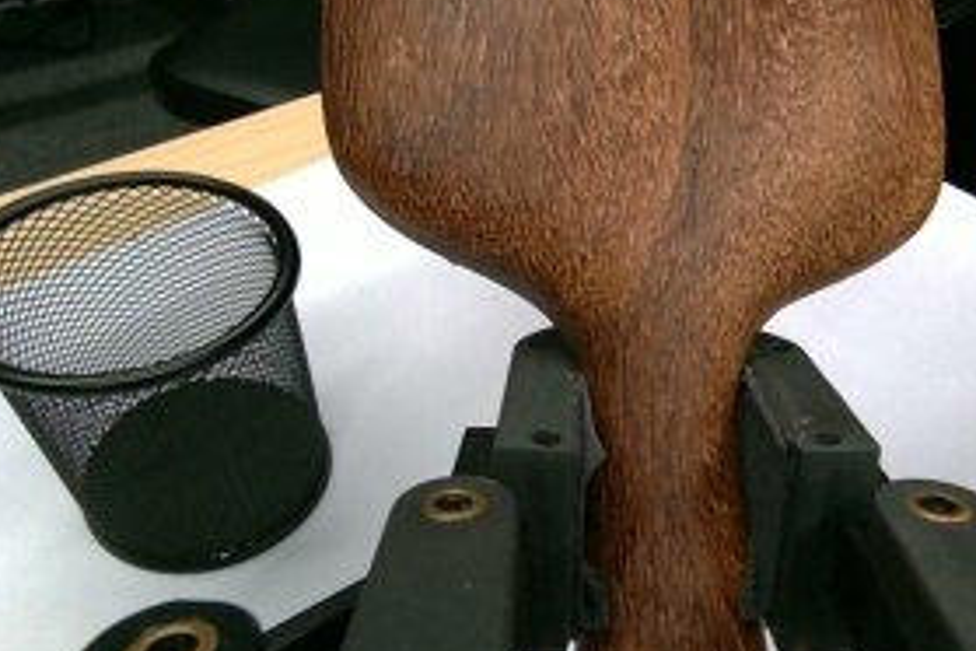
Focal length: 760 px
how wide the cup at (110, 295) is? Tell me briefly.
Best guess: 9 centimetres.
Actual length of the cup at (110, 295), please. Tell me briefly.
It comes to about 13 centimetres.
